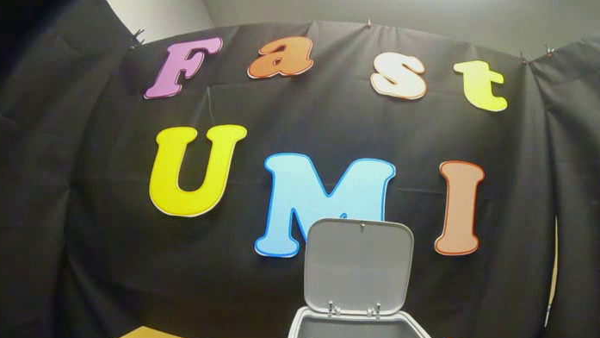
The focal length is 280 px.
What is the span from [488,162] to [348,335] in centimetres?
66.8

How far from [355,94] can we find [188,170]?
54.3 cm

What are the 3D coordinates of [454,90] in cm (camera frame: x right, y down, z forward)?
(47.5, -32.5, 77.7)

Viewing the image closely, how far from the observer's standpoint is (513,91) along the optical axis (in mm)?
748

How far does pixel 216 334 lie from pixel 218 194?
18.24 inches

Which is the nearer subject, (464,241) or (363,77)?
(464,241)

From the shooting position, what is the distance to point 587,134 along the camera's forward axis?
0.474 m

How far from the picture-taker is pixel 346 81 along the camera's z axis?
0.818 meters

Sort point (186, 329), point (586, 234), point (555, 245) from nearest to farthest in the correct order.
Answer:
point (586, 234) → point (555, 245) → point (186, 329)

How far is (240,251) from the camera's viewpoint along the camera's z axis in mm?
682

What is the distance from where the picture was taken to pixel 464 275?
0.608 meters

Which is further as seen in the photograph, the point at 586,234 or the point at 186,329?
the point at 186,329

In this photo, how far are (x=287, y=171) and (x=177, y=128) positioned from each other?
1.357ft

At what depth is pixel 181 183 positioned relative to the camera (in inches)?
29.82

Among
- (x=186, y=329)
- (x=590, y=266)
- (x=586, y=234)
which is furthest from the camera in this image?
(x=186, y=329)

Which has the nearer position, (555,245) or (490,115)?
(555,245)

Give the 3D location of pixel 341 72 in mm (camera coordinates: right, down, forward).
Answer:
(110, -354, 833)

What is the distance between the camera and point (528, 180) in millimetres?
612

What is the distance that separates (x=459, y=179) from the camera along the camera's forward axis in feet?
2.177

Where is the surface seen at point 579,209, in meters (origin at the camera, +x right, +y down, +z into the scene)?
(0.753, 0.072, 0.454)

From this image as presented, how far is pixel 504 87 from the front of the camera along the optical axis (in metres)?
0.760

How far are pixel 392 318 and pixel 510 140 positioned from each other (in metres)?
0.718

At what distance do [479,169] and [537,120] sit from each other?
1.126 ft
